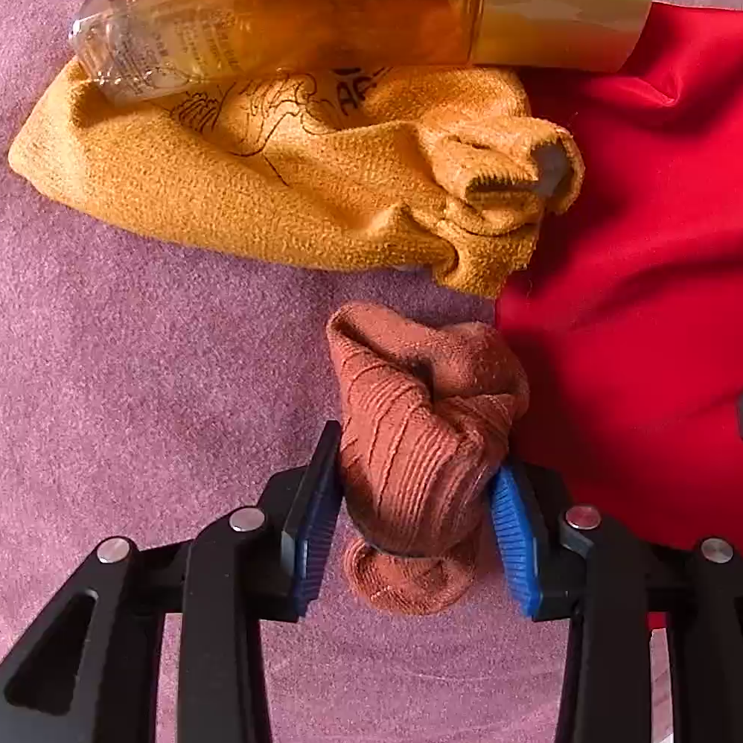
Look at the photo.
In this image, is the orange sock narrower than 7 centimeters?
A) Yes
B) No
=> A)
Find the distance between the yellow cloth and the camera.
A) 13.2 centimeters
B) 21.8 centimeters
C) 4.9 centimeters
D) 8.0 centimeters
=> D)
